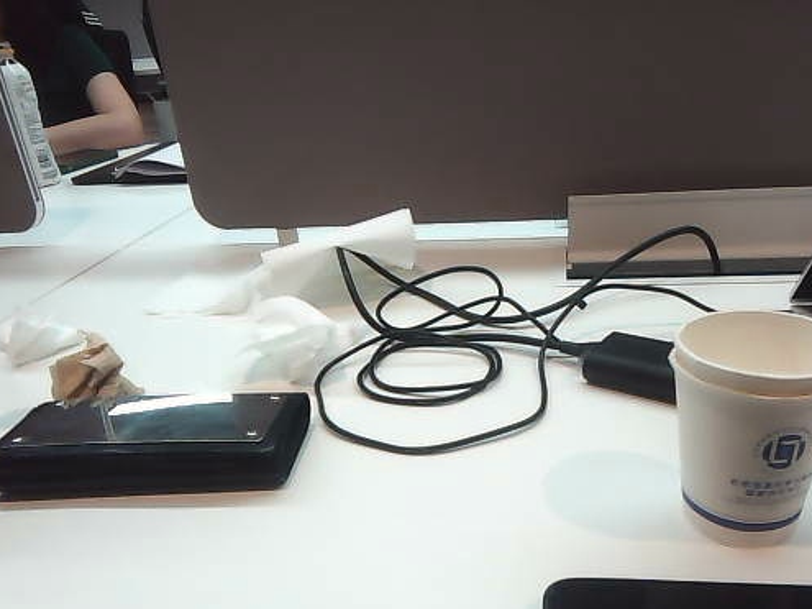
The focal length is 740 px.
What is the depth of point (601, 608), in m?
0.309
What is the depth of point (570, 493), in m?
0.401
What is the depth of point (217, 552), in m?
0.378
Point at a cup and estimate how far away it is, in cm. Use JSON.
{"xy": [761, 376], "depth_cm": 30.3}
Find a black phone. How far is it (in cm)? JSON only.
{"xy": [141, 444], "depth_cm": 42.4}
